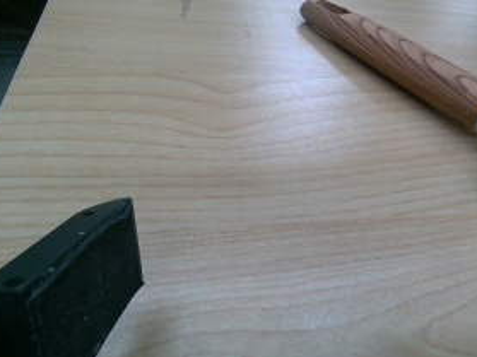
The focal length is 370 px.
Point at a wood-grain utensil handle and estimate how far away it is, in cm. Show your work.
Pixel: (441, 84)
Edges: (391, 79), (413, 43)
Size in pixels = sqrt((413 - 391)**2 + (79 - 43)**2) = 42 px
True size ~ 1.9 cm
Depth = focal length * true size / size in pixels = 370 * 1.9 / 42 = 16.7 cm
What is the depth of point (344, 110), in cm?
17.2
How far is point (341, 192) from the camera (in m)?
0.143
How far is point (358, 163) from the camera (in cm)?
15.3
